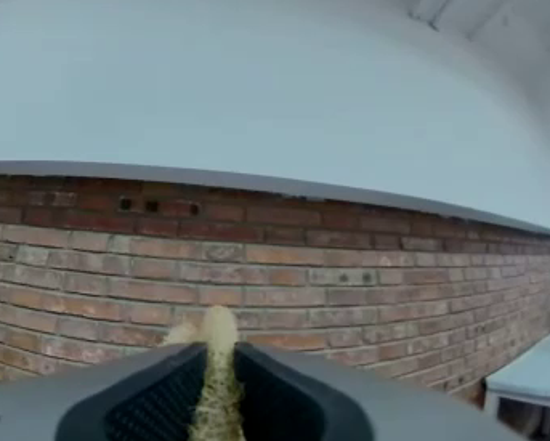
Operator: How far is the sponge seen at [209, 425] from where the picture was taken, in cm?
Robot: The range from the camera to the sponge seen at [209, 425] is 8.6 cm.
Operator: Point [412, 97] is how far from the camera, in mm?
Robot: From where the picture was taken, point [412, 97] is about 894 mm away.
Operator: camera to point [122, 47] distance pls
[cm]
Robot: Point [122, 47] is at a depth of 56.2 cm.
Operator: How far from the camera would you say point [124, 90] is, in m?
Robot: Point [124, 90] lies at roughly 0.524 m from the camera.
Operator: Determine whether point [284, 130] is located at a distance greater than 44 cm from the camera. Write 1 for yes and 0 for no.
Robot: 1
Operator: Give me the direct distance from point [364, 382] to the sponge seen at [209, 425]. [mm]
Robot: Measured in 3D, the distance from point [364, 382] to the sponge seen at [209, 425] is 70 mm.
